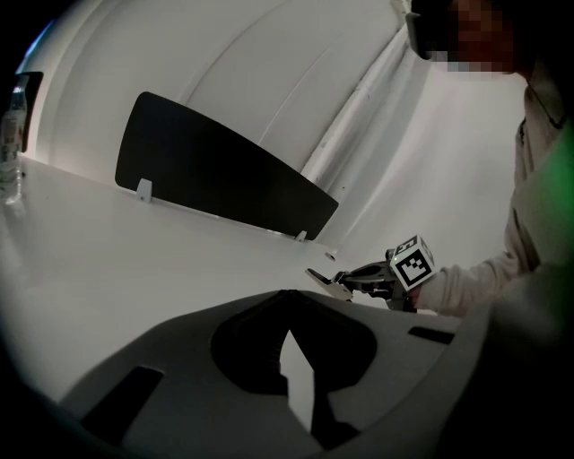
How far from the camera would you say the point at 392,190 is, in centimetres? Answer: The point at 392,190 sits about 72.7 centimetres away.
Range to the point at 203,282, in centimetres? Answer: Roughly 21.5 centimetres from the viewpoint.
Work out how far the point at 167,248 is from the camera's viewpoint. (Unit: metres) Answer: 0.218 metres.
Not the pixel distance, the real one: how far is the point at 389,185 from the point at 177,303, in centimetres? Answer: About 109.0 centimetres.
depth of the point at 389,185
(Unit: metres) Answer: The point at 389,185 sits about 0.739 metres away.
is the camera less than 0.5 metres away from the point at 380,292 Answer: yes
